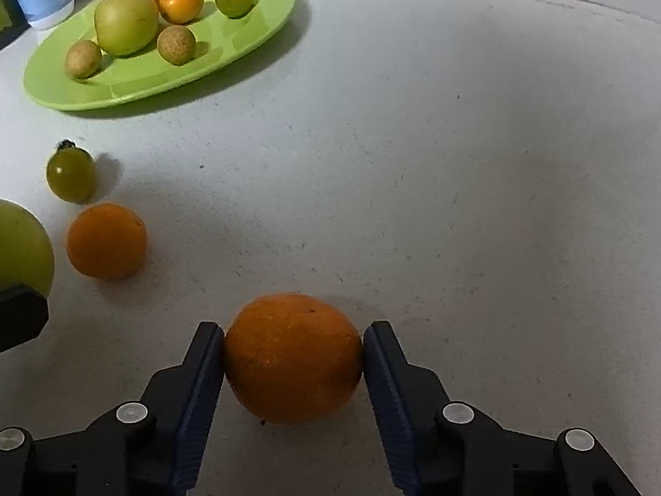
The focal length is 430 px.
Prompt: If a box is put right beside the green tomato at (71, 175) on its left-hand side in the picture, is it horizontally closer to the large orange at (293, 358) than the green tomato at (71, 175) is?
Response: no

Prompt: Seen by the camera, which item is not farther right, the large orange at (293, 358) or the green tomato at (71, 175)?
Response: the green tomato

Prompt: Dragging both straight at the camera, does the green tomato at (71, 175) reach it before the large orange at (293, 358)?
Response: no

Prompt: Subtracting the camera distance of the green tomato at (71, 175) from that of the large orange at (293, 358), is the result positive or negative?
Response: negative

